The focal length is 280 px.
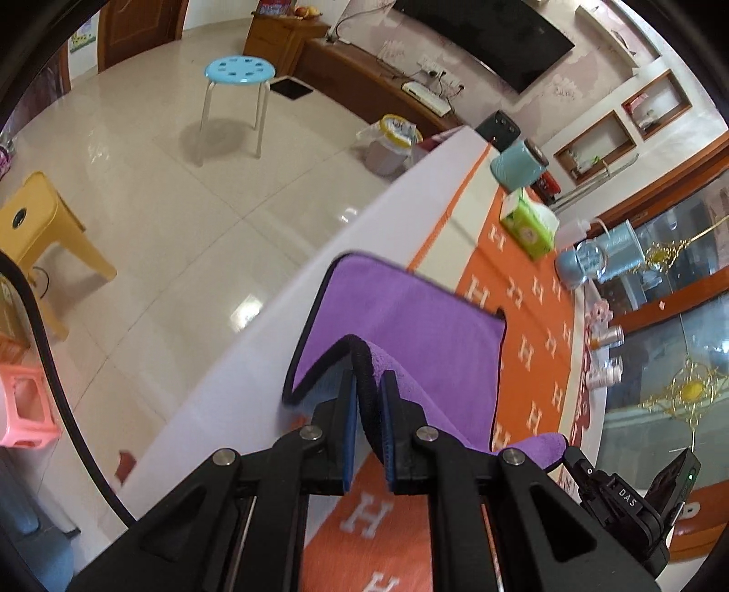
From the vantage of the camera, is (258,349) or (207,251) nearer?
(258,349)

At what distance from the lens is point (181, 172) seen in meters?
1.004

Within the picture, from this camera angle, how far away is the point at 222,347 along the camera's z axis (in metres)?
0.907

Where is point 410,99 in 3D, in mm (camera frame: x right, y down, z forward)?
(290, -1295, 1371)

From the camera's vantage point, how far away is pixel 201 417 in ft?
0.667

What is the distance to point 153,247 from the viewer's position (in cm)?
87.3

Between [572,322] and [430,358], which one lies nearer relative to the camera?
[430,358]

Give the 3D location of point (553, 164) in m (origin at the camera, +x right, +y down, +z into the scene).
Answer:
(1.323, -0.999, 1.428)

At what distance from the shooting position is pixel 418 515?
0.836 feet

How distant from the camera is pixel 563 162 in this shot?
4.553 ft

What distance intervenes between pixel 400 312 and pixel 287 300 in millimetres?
129

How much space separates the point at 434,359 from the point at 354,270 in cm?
14.2

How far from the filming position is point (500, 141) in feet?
4.593

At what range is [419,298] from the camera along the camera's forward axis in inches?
13.57

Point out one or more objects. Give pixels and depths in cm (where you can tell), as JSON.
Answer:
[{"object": "yellow stool", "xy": [41, 228]}, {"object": "blue stool", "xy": [239, 71]}, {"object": "glossy tiled floor", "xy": [151, 191], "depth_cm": 91.1}]

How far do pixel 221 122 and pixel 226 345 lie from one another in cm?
124.2

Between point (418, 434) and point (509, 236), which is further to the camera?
point (509, 236)

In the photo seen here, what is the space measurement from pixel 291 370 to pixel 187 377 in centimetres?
80.9
